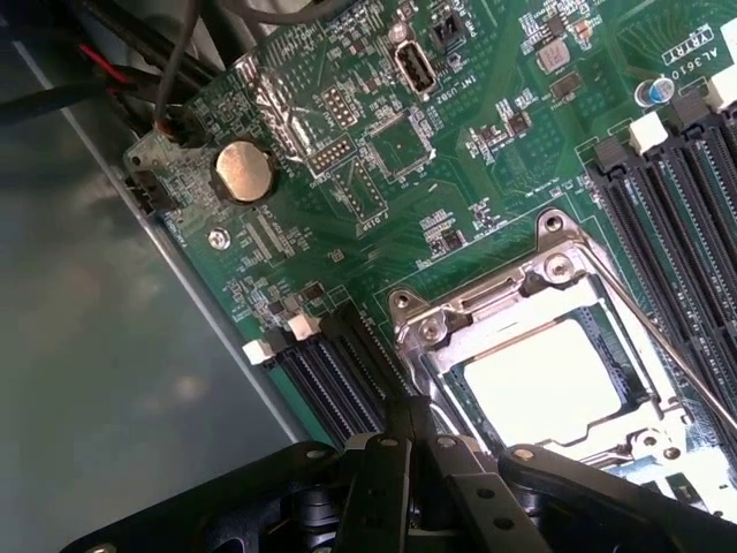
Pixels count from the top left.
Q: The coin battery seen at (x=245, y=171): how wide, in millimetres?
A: 18
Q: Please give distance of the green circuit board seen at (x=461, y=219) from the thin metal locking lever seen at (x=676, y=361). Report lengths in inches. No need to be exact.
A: 3
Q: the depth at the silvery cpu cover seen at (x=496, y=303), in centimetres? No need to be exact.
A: 15
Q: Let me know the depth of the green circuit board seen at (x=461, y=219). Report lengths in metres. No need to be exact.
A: 0.15
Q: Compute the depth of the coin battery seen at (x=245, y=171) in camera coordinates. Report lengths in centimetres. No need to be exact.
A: 15
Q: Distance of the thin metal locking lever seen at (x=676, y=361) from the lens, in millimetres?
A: 146
